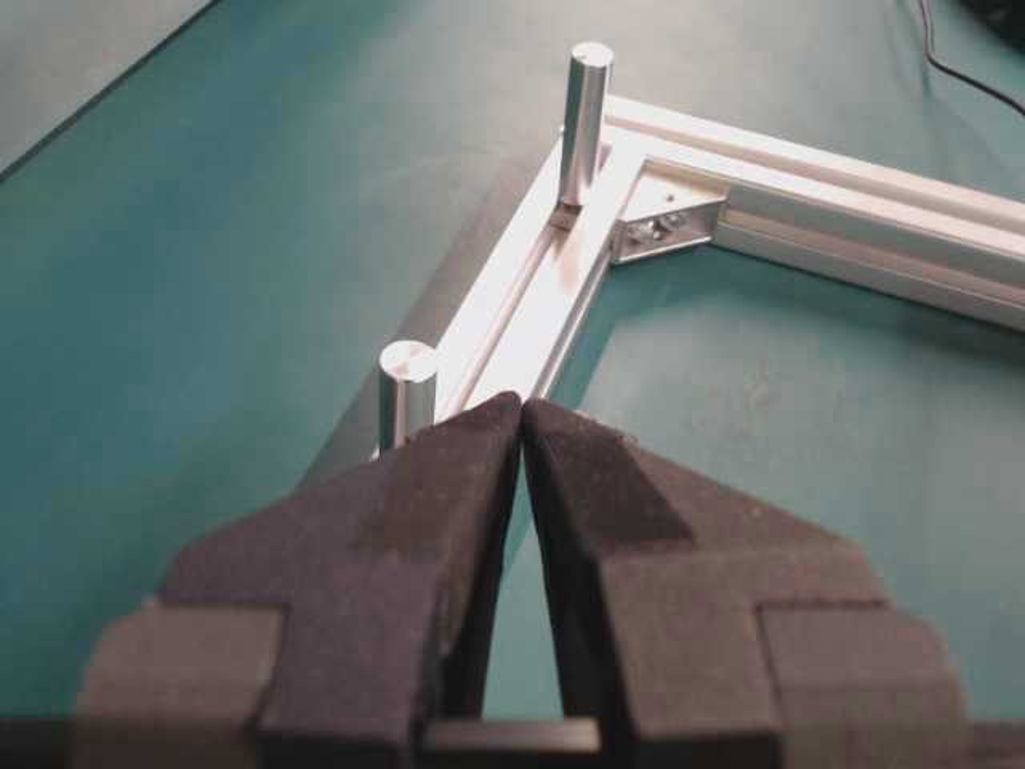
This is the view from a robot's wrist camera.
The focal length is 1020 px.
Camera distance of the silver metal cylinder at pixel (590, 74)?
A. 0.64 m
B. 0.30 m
B
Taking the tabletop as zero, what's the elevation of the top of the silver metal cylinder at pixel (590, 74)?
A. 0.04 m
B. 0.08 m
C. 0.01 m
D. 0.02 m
B
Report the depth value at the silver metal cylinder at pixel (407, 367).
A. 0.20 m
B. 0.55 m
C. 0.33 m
A
